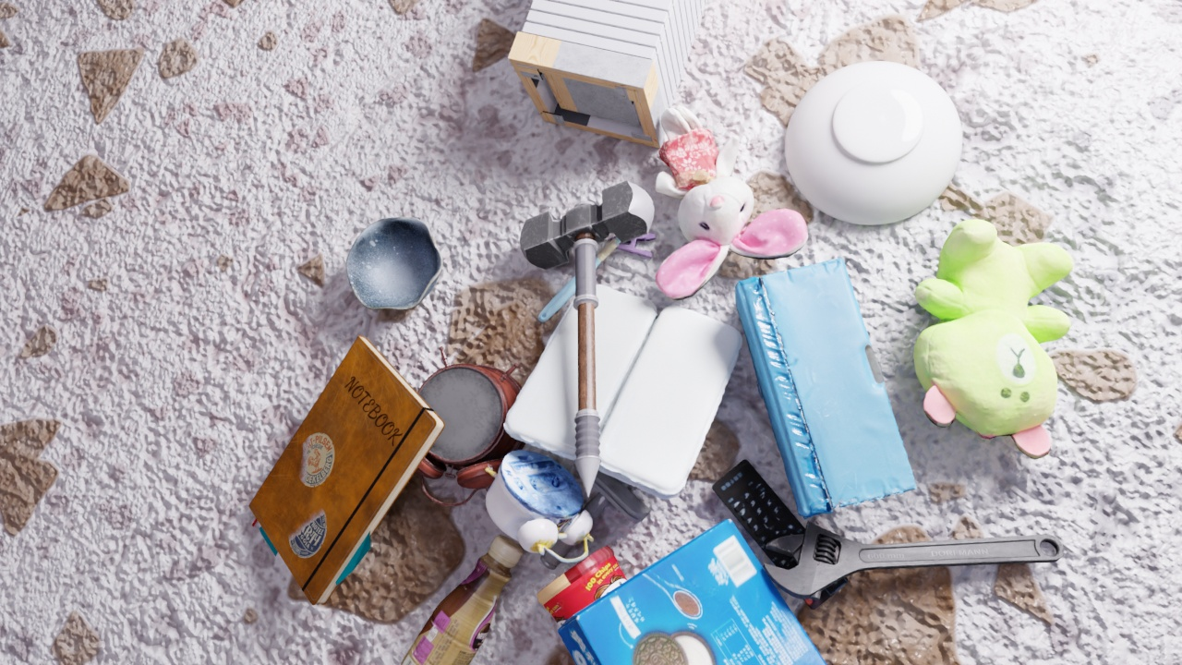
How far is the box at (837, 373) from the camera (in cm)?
81.4
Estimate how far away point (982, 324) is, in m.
0.740
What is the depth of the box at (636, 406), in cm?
84.0
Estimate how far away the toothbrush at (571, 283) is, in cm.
91.3
